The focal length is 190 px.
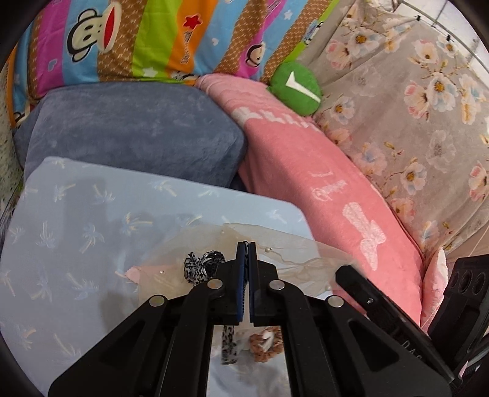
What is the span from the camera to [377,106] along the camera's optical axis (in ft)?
2.470

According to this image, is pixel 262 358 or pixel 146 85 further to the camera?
pixel 146 85

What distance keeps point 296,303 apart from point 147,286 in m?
0.228

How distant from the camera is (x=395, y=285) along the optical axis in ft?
1.496

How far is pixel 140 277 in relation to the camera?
21.4cm

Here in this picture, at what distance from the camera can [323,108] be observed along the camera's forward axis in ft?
3.322

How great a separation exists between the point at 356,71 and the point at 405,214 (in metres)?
0.864

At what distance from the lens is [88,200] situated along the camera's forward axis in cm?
23.1

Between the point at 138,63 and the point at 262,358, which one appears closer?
the point at 262,358

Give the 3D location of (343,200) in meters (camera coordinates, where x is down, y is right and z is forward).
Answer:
(0.004, 0.318, 0.575)

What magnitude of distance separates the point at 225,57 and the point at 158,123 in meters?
0.486

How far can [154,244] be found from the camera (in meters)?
0.256

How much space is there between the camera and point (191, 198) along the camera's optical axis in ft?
1.136

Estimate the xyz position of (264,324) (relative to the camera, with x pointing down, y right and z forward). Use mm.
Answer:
(52, 7, 66)

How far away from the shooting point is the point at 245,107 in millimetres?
656

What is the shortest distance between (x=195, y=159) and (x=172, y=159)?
3.38 inches
